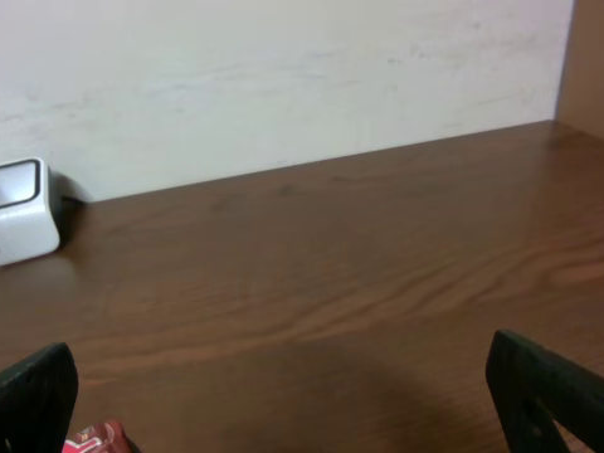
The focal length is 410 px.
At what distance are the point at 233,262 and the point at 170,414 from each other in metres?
0.171

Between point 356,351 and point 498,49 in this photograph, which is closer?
point 356,351

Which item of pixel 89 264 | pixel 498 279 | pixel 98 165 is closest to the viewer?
pixel 498 279

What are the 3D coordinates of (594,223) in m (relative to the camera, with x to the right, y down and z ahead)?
(0.287, -0.003, 0.420)

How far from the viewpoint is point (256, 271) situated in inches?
15.80

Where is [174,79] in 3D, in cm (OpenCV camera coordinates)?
(-16.3, -18.7, 50.8)

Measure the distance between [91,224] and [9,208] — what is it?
10.0 cm

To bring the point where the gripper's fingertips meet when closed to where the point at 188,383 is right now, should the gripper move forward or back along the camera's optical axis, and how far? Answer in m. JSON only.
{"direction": "forward", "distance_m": 0.201}

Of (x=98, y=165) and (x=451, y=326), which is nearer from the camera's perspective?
(x=451, y=326)

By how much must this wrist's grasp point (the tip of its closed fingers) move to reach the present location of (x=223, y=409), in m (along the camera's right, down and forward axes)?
(-0.047, 0.091, 0.181)

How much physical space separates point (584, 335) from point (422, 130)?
380 mm

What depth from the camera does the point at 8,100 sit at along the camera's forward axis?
18.84 inches

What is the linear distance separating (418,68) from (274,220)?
29.6 cm

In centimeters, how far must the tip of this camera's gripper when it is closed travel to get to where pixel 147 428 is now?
22.1

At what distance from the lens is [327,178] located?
0.557 m

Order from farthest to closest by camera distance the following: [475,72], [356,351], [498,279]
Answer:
[475,72] → [498,279] → [356,351]

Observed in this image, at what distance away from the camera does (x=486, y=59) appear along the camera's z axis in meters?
0.580

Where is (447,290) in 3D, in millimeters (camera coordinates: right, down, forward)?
(123, 54, 357)

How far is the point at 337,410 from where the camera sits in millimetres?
269

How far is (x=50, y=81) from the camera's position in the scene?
1.571 ft

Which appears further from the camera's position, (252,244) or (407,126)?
(407,126)

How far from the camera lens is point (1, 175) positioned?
46.7 cm

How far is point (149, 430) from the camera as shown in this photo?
0.264 m

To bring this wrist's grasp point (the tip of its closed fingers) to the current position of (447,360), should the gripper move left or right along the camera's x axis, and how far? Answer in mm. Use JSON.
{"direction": "right", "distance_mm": 109}

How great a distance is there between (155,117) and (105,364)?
33.2cm

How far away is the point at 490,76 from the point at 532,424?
60.6cm

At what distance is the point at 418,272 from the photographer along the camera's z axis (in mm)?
380
